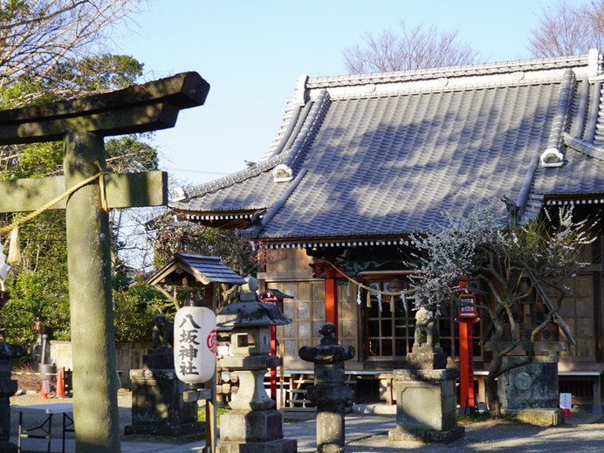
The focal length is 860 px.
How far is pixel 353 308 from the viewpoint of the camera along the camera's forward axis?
59.4 feet

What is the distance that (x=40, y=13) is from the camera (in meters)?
17.1

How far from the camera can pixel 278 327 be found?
18.4 metres

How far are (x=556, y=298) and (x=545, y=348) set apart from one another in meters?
2.23

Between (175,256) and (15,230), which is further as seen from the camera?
(175,256)

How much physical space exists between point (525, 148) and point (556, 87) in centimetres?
287

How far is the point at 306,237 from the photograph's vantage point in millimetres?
16863

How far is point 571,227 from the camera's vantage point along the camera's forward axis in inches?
656

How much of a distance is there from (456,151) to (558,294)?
14.1 feet

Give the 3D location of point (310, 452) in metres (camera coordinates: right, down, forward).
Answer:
(0.11, 3.00, 11.40)

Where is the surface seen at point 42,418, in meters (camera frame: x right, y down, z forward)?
(-4.88, 3.61, 15.82)

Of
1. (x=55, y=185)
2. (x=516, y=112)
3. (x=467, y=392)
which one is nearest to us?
(x=55, y=185)

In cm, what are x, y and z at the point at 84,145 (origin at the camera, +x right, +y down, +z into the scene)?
(-180, -67, 706)

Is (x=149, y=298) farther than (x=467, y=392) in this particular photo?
Yes

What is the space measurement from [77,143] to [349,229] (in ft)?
33.4

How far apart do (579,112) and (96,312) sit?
15356mm

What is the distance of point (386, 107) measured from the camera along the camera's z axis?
72.7 feet

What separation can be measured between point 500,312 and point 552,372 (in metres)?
1.34

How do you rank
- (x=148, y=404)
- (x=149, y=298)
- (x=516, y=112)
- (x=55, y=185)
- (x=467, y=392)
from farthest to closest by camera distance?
(x=149, y=298) > (x=516, y=112) > (x=467, y=392) > (x=148, y=404) > (x=55, y=185)

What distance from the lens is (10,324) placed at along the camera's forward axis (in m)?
24.1

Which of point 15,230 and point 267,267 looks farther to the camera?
point 267,267

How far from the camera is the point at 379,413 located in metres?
16.9

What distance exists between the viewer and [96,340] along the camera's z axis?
6819 mm
